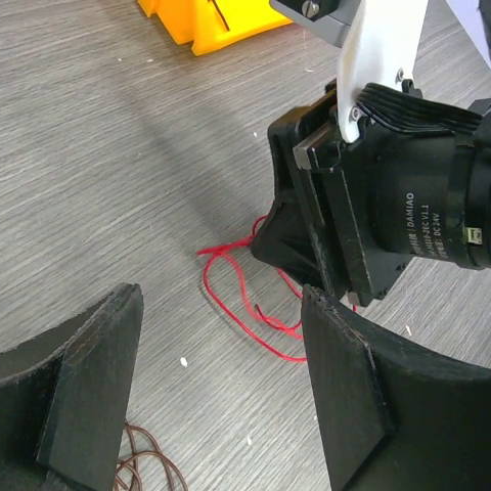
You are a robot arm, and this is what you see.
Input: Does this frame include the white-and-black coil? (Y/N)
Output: N
